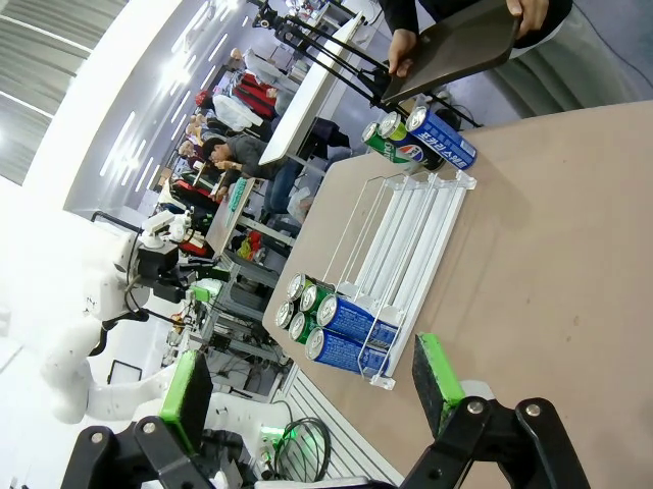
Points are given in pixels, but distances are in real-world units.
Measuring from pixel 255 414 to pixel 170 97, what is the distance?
4.237 m

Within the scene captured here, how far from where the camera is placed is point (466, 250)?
0.553 m

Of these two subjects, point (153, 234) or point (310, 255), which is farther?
point (310, 255)

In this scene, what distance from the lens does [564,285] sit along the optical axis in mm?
380

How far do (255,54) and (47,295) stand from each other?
3.738 meters

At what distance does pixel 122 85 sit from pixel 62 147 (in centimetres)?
88.7

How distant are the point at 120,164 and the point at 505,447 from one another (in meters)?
4.695

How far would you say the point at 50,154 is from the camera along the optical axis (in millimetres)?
2942

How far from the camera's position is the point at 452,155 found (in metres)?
0.610

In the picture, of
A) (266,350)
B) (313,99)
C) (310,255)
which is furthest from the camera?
(266,350)

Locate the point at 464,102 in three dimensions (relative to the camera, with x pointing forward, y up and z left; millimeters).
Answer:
(2227, 1006, -917)

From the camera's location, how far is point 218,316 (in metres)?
2.715

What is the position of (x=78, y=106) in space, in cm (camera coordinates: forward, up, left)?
(297.2, 149.3, 252.7)

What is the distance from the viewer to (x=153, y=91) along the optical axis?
368.1 cm

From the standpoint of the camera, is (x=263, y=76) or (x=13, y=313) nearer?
(x=13, y=313)

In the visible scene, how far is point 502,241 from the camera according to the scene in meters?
0.494

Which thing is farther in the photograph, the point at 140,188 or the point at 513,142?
the point at 140,188

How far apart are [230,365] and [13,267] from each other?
102.16 inches

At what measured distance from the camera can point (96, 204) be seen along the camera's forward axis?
3.821m

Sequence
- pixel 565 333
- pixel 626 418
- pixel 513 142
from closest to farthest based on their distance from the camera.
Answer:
pixel 626 418, pixel 565 333, pixel 513 142

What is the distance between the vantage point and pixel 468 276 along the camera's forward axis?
526 mm

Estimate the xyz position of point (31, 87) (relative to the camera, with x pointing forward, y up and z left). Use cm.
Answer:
(264.3, 170.3, 302.7)

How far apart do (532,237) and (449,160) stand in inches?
9.18
